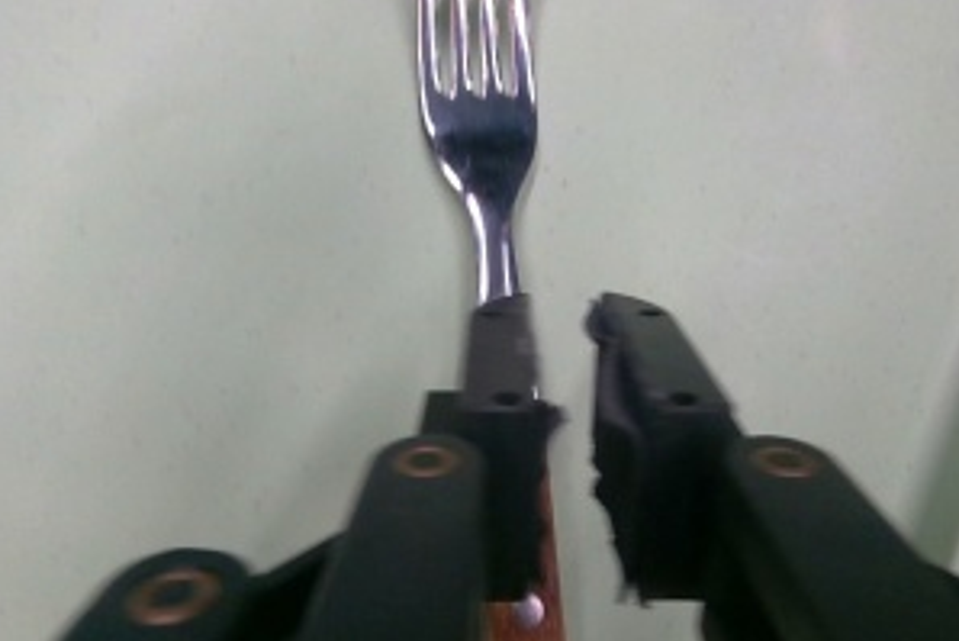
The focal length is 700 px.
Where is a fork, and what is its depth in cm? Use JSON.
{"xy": [477, 117], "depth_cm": 14.7}
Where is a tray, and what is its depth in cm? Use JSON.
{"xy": [152, 281], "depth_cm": 13.5}
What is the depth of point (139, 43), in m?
0.14
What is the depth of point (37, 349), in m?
0.13
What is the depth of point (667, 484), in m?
0.08
